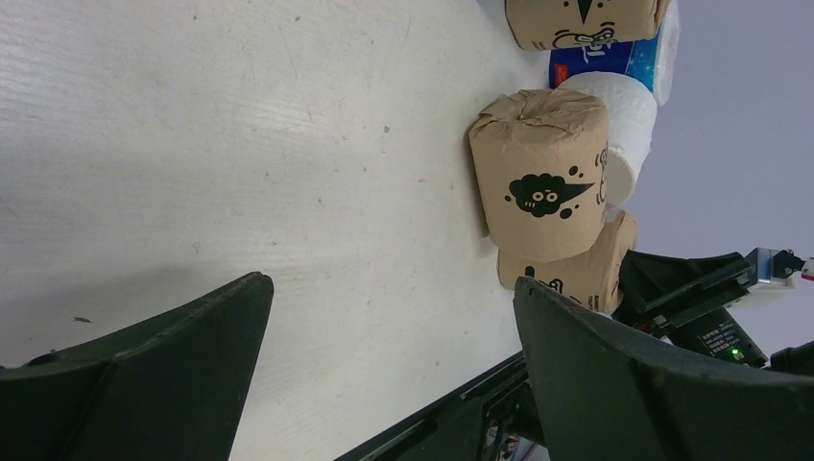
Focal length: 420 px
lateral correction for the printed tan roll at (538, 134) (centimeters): right: 10.0
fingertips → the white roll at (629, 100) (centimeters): 37.5
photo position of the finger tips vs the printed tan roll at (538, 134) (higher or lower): lower
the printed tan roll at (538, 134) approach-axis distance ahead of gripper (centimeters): 16.7
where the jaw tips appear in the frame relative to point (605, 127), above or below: below
